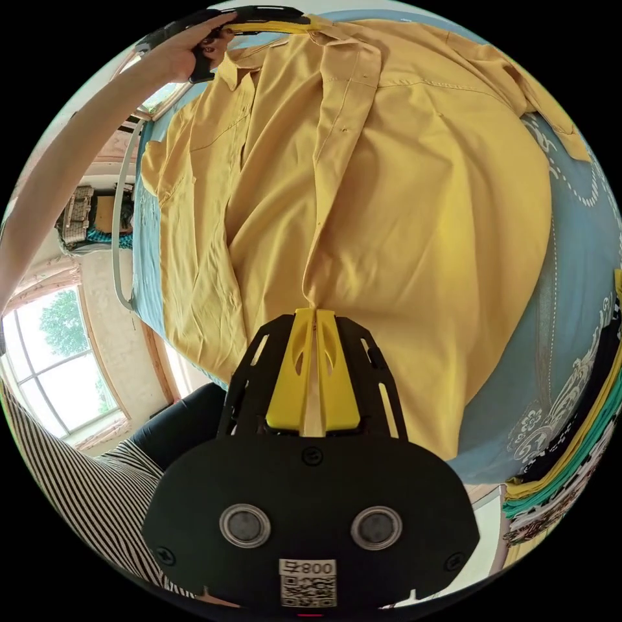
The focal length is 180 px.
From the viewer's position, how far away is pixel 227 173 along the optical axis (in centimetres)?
18.2

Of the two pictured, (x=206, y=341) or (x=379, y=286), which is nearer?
(x=379, y=286)

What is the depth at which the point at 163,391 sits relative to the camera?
2510 mm

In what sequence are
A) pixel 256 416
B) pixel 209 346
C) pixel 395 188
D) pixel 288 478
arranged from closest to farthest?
pixel 288 478 → pixel 256 416 → pixel 395 188 → pixel 209 346

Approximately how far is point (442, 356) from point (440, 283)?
0.06 metres

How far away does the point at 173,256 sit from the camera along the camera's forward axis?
28.1 centimetres

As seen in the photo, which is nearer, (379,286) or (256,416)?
(256,416)

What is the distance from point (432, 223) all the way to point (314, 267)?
0.11 meters

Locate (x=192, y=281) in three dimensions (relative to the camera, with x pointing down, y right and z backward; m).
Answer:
(-0.059, -0.198, -0.256)

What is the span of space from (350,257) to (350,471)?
0.465 feet

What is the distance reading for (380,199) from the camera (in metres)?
0.12

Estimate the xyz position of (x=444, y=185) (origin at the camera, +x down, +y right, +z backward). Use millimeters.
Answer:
(-104, 104, -97)

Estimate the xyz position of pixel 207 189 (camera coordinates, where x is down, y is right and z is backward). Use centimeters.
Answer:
(-19.2, -15.8, -20.4)

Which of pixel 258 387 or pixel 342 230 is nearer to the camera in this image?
pixel 258 387

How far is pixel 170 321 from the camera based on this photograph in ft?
1.09

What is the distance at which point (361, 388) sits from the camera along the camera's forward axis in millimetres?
72

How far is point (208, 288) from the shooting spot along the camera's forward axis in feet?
0.76

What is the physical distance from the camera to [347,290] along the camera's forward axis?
0.15 m

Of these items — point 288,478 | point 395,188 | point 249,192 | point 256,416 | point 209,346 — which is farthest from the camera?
point 209,346

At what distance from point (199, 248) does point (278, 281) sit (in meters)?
0.17

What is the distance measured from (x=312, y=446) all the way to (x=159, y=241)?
0.47 m

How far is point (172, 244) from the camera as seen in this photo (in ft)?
0.91

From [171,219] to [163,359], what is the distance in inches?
121.45
